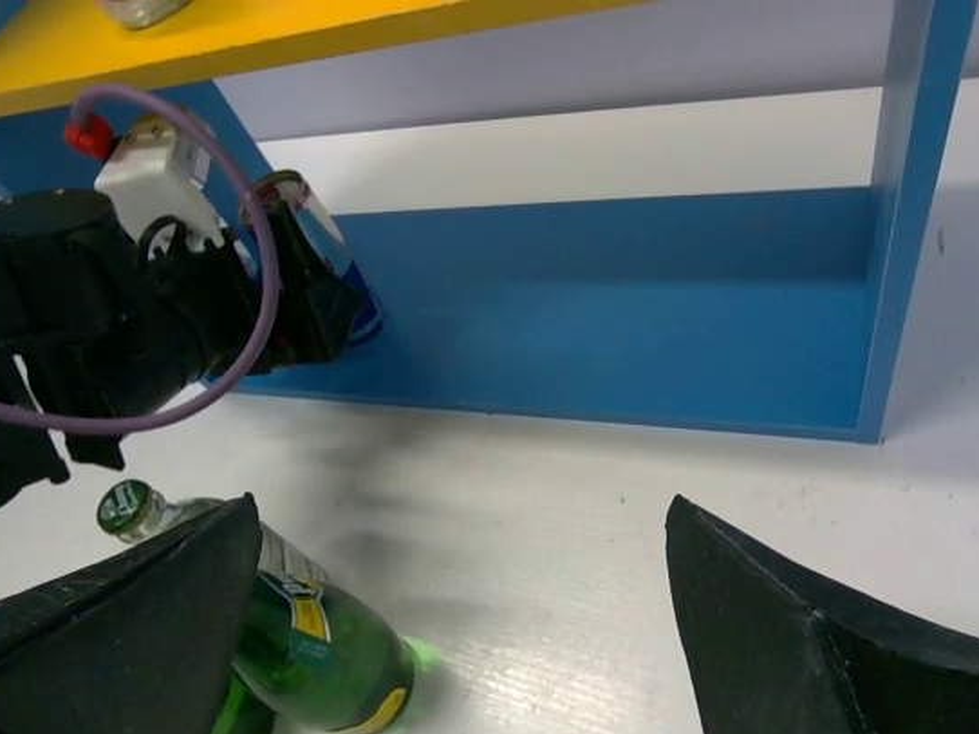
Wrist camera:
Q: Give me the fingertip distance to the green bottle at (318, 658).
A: 21.1 cm
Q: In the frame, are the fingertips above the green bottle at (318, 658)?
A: yes
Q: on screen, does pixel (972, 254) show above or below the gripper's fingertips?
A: above
